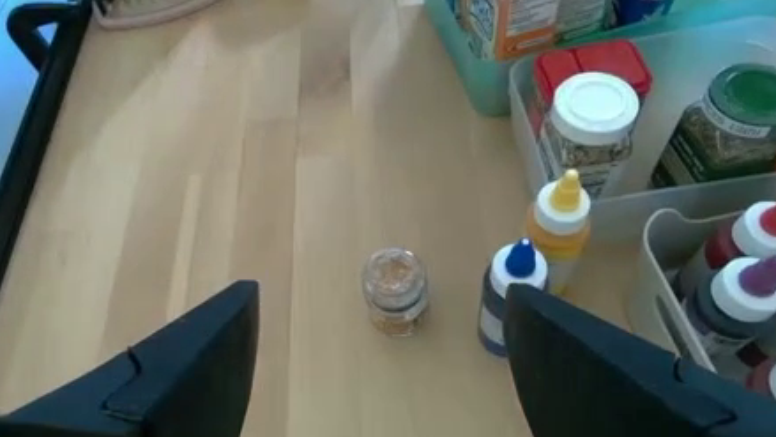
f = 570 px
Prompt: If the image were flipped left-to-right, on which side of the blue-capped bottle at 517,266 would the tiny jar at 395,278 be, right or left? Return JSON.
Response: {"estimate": "right"}

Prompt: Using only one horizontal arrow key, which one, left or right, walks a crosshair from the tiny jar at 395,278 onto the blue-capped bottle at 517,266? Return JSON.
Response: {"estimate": "right"}

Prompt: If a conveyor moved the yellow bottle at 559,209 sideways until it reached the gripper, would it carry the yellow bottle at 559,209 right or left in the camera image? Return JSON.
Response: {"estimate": "left"}

